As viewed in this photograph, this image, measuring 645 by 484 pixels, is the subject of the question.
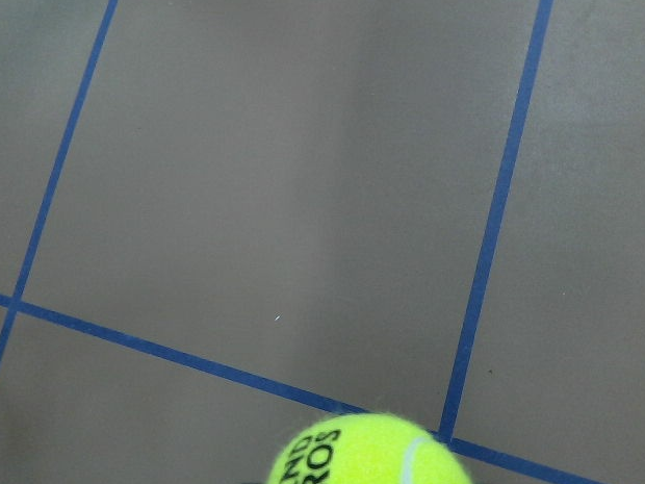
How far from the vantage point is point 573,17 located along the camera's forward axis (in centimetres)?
37.6

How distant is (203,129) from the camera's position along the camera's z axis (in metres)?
0.432

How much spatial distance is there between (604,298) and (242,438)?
28.9 cm

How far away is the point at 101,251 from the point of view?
17.09 inches

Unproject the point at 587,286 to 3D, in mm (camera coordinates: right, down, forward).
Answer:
(189, 32, 342)

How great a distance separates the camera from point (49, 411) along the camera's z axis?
16.49 inches

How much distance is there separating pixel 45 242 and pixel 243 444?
0.865 feet

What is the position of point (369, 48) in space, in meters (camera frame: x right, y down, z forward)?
(0.040, -0.165, 0.410)

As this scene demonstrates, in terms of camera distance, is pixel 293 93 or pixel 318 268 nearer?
pixel 318 268

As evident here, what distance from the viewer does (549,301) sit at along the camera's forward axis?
0.346m

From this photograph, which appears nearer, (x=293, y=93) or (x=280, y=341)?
(x=280, y=341)

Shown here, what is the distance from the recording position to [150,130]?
444mm

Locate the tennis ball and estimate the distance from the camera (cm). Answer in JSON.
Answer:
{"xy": [372, 458], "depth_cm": 12.8}

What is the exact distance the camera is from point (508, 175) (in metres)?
0.367

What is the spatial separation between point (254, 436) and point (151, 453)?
90mm

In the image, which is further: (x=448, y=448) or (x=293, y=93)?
(x=293, y=93)

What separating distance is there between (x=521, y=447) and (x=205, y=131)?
358 millimetres

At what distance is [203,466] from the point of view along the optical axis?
1.250 ft
